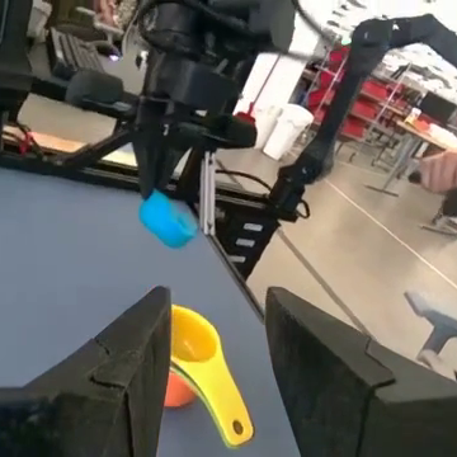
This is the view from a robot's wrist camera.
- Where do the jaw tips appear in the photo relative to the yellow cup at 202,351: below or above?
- above
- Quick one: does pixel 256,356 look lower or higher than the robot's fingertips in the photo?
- lower
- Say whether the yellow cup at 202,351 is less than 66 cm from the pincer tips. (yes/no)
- yes
